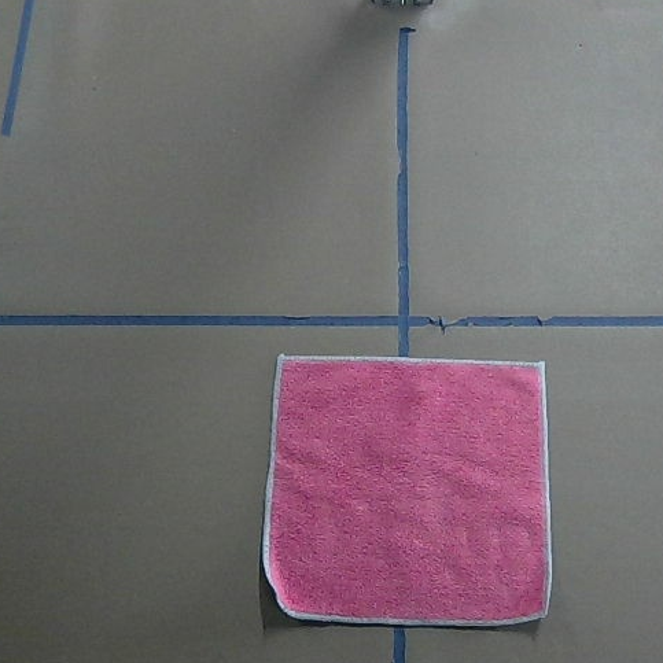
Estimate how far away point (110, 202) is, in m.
0.94
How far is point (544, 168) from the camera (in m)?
0.96
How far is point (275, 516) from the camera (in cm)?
82.6
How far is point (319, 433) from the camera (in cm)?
85.1
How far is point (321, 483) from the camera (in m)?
0.83
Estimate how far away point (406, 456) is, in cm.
84.6
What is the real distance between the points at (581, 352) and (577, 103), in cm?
28.2
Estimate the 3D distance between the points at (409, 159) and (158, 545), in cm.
45.0
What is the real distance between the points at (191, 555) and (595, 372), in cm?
39.6
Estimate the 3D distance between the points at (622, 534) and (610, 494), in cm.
3.6
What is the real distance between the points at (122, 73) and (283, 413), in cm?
42.4
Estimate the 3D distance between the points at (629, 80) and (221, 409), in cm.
54.0
